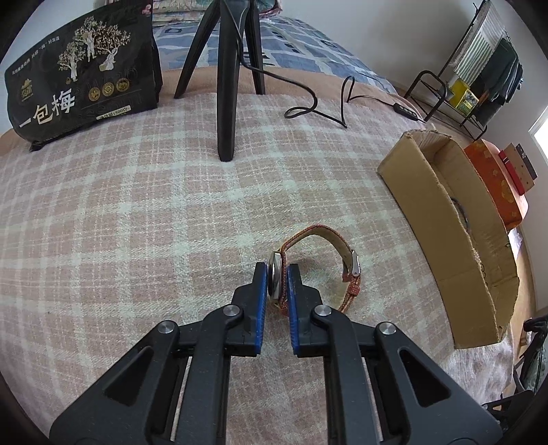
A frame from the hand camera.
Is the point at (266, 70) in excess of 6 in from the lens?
yes
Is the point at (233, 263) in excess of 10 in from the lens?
no
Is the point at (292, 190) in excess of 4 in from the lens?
yes
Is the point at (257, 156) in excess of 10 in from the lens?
no
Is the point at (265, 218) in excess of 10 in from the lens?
no
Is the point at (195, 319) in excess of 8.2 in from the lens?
no
